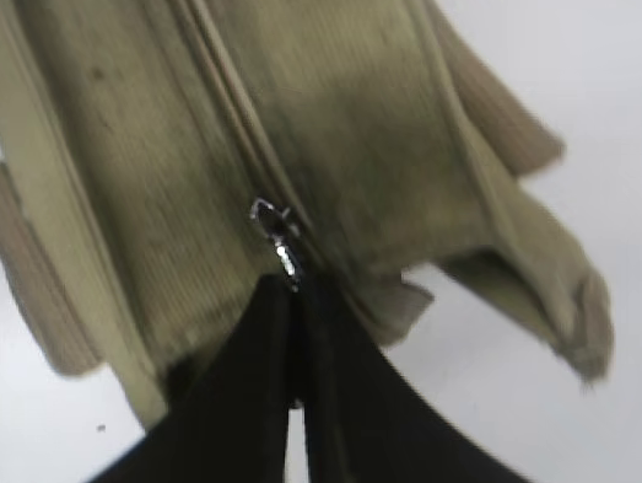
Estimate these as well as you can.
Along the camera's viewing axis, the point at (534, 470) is 31 centimeters out.
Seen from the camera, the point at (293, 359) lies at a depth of 11 centimeters.
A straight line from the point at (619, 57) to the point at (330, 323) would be 30 centimeters long.
